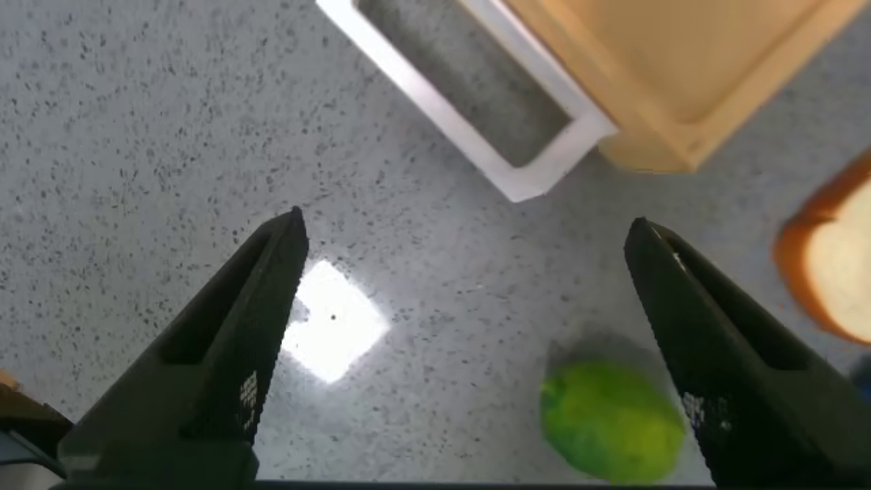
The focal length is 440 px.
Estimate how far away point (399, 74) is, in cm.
20.8
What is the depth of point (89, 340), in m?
0.27
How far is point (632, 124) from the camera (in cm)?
18.7
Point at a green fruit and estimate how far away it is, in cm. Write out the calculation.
Location: (613, 423)
Edge pixels: (540, 398), (681, 445)
Apparent size = √((681 - 540)² + (445 - 398)²) = 149 px
Actual size ≈ 7.6 cm
Depth = focal length × actual size / apparent size = 440 × 7.6 / 149 = 22.4 cm
